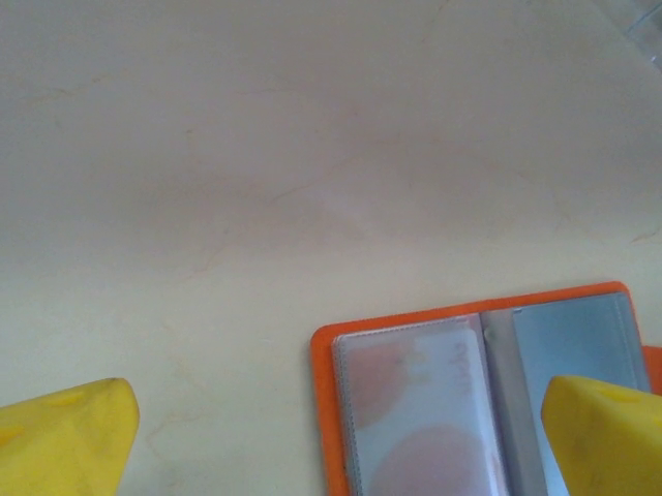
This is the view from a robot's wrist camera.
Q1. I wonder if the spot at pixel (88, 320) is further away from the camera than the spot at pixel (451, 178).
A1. No

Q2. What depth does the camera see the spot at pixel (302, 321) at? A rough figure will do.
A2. 0.16m

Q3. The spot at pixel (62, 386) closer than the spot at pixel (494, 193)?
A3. Yes

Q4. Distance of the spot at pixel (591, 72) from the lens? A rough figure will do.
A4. 0.20m

